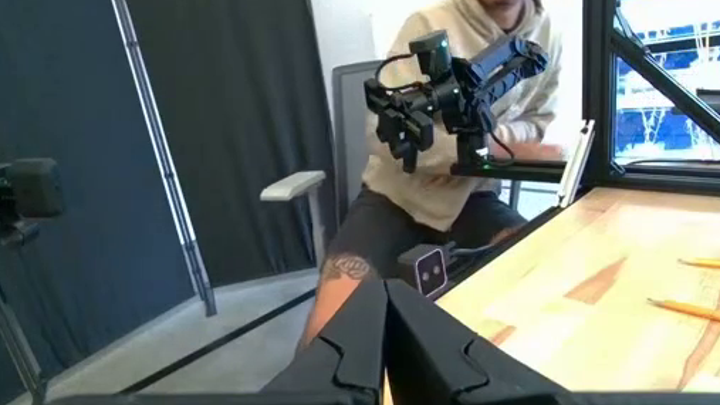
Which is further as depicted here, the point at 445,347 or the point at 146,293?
the point at 146,293

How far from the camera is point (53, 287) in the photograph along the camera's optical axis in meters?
1.569

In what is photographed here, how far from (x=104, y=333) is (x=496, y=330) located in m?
1.746

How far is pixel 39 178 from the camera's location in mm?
384

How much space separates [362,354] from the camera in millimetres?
68

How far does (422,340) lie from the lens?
7.4 centimetres

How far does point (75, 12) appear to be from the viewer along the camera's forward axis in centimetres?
156.6

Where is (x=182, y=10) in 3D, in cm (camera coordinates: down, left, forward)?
(-75.4, 69.9, 181.2)

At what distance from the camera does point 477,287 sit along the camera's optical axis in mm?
495

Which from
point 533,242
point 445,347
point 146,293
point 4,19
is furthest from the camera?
point 146,293

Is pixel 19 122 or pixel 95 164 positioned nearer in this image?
pixel 19 122

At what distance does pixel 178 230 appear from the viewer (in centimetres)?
192.4

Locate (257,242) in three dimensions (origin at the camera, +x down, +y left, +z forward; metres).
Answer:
(0.187, 0.480, 2.154)

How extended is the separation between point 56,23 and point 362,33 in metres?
1.230

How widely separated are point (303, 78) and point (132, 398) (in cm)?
216.9

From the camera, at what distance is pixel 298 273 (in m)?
2.290

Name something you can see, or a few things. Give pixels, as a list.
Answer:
- person (450, 147)

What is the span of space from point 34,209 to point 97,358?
1656mm
